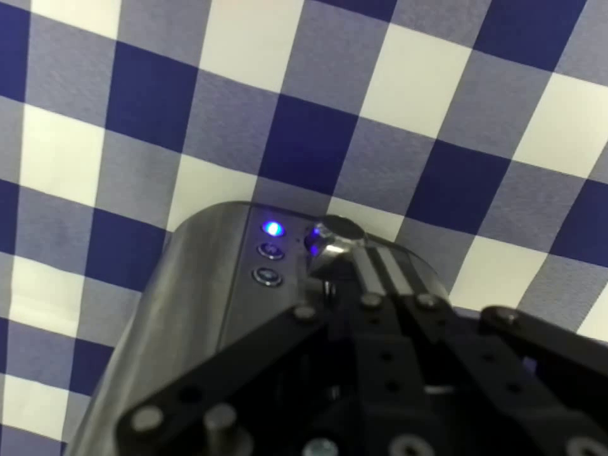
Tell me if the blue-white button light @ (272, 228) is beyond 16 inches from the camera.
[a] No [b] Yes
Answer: a
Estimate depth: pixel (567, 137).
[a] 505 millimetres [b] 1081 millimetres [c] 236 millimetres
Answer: c
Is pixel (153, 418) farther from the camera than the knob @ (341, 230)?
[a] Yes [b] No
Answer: b
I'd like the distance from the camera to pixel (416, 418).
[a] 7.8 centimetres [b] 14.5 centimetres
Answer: a
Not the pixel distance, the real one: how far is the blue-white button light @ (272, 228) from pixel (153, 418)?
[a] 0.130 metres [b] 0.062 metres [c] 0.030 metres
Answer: a
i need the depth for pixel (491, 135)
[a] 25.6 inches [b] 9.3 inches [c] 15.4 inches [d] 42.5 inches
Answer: b
